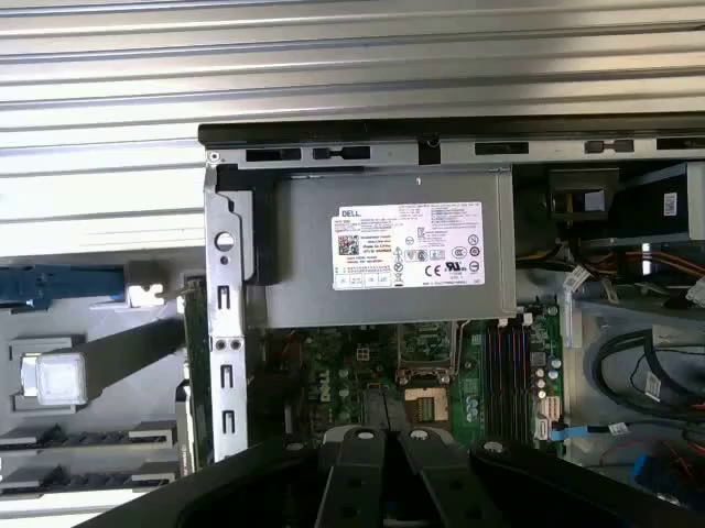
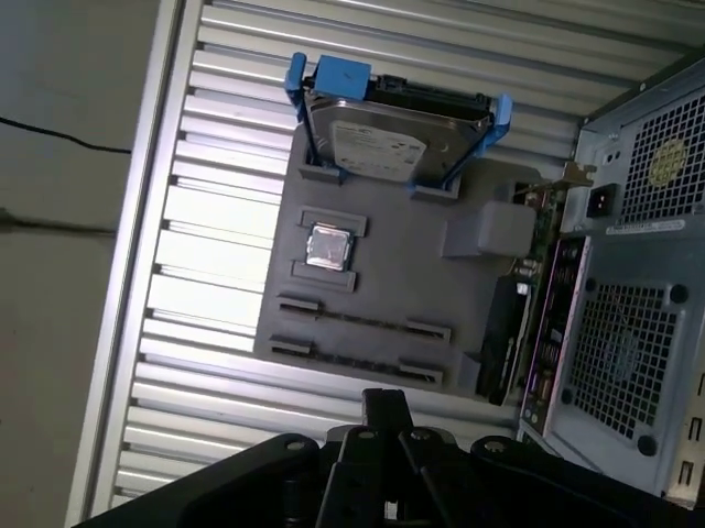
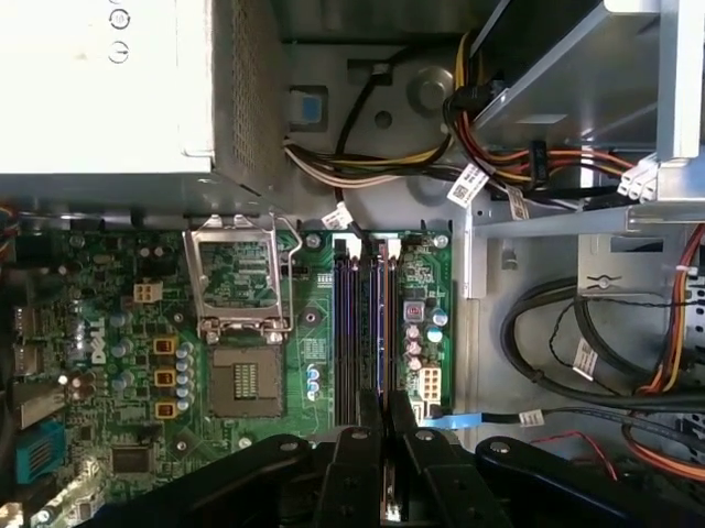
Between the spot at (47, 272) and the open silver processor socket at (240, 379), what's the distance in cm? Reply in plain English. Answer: Just about 12.0 cm.
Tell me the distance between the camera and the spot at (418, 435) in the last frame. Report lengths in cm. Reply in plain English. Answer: About 11.7 cm from the camera.
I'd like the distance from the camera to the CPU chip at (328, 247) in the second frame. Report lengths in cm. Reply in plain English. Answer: 35.9 cm.
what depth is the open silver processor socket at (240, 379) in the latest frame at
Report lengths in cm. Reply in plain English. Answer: Close to 24.9 cm.
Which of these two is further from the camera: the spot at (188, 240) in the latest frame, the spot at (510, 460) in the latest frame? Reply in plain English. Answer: The spot at (188, 240) in the latest frame is the more distant one.
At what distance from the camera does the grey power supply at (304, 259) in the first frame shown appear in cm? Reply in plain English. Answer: About 22.3 cm.
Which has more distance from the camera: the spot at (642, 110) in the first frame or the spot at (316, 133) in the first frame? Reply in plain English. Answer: The farther one is the spot at (642, 110) in the first frame.
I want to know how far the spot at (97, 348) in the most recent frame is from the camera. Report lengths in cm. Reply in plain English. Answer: 24.7 cm from the camera.
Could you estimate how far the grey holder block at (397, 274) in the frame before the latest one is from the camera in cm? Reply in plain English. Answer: The depth is 37.1 cm.
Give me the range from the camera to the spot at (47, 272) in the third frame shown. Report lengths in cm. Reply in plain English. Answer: Its depth is about 23.5 cm.
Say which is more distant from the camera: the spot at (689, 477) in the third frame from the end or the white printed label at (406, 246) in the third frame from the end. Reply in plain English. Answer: The spot at (689, 477) in the third frame from the end is deeper.
